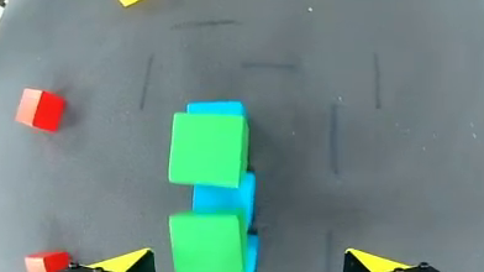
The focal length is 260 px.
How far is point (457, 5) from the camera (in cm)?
15.7
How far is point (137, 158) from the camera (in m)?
0.167
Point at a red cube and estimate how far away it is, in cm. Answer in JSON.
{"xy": [41, 108], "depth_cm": 15.0}
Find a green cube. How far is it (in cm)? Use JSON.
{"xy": [208, 142], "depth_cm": 10.5}
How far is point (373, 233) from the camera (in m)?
0.153
